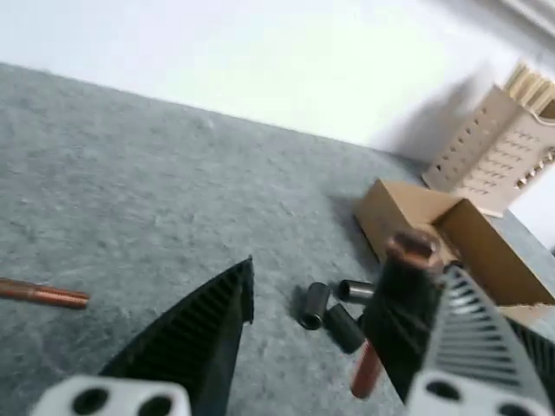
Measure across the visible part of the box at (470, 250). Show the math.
True size: about 19.6 cm
Edges: (360, 202), (538, 280)
Apparent size = sqrt((538 - 360)^2 + (280 - 202)^2) = 194 px
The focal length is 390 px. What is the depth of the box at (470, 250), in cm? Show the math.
Depth = focal length * true size / apparent size = 390 * 19.6 / 194 = 39.4 cm
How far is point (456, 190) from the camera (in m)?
0.56
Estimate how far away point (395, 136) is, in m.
0.60
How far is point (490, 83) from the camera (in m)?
0.59
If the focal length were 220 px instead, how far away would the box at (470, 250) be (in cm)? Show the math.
Depth = focal length * true size / apparent size = 220 * 19.6 / 194 = 22.2 cm
